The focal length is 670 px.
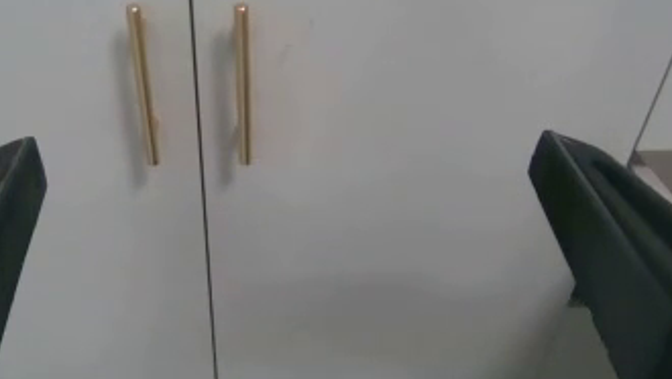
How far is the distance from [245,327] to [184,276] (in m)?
0.110

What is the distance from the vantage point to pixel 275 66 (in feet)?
1.805

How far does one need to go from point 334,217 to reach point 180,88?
20.9cm

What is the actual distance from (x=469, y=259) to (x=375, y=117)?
22.3 centimetres

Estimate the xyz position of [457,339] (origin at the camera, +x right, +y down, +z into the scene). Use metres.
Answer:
(0.141, 0.181, 0.827)

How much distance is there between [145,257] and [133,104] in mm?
188

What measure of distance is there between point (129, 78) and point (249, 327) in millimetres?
348

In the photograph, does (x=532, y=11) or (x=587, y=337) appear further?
(x=587, y=337)

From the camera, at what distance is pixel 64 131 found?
559mm

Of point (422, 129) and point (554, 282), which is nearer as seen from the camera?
point (422, 129)

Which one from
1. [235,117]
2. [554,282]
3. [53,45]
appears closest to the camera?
[53,45]

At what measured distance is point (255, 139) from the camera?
59.5cm

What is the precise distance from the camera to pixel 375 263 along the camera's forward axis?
0.721 m

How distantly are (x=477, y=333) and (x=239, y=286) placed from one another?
0.299 m

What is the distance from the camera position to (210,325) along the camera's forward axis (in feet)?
2.473

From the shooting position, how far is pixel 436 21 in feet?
1.796

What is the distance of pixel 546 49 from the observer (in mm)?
582

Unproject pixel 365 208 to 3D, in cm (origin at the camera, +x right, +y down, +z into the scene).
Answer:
(2.5, 1.9, 66.9)

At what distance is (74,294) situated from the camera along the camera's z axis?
69.2cm

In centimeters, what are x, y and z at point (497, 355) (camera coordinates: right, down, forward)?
(19.5, 20.6, 85.8)

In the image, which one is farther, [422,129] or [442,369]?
[442,369]

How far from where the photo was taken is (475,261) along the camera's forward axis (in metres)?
0.741

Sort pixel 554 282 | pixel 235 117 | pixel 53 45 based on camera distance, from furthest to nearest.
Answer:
1. pixel 554 282
2. pixel 235 117
3. pixel 53 45
